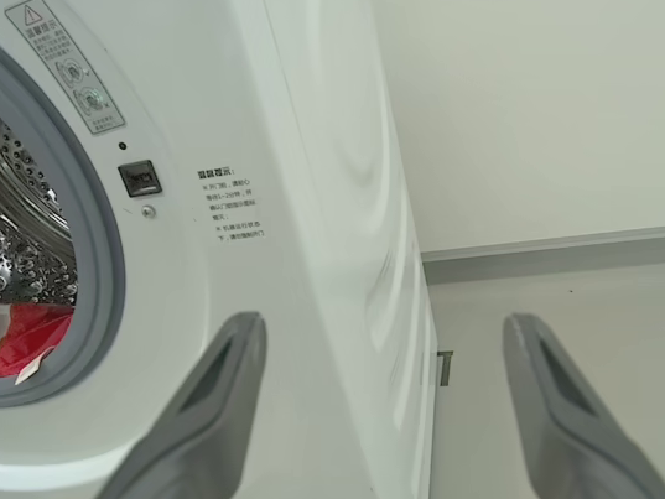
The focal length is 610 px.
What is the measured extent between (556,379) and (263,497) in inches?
15.79

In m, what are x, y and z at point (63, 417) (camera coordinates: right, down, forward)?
(-0.211, 0.130, 0.467)

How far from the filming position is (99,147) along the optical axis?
36.3 cm

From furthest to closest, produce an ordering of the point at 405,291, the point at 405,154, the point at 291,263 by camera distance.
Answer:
the point at 405,154
the point at 405,291
the point at 291,263

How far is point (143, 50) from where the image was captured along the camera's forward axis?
1.045 ft

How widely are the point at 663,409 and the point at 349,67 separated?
526 mm

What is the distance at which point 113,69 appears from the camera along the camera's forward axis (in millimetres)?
339

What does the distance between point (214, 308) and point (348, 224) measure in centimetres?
13.2

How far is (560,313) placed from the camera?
35.63 inches

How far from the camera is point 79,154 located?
0.369 m

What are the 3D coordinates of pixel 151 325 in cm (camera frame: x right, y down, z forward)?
(-12.4, 5.0, 41.1)

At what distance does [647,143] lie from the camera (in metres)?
0.860

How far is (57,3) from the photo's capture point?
1.087 ft

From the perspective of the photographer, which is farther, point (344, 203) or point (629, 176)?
point (629, 176)

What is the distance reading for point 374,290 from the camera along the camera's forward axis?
0.515 meters

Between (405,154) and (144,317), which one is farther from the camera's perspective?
(405,154)

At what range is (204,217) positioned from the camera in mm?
349

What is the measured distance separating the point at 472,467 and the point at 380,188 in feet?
1.103

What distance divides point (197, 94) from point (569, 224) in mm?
746

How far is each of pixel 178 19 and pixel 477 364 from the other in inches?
26.14

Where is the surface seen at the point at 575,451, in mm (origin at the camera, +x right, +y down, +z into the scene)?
(32, 27, 77)

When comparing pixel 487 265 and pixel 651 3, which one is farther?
pixel 487 265

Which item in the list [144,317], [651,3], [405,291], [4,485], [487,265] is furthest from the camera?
[487,265]
